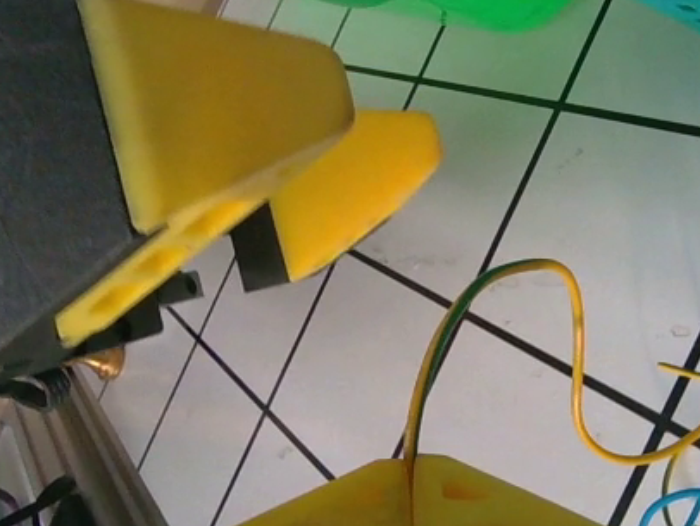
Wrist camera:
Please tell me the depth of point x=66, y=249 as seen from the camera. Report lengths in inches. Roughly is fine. I'd say 4 inches.
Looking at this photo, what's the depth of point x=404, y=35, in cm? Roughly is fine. 39 centimeters.
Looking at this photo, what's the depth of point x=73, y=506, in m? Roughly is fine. The camera is 0.50 meters from point x=73, y=506.
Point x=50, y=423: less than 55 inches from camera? Yes
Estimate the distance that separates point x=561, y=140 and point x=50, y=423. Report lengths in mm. About 487 millimeters apart.
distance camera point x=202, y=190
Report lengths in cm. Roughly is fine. Estimated at 10 centimeters.
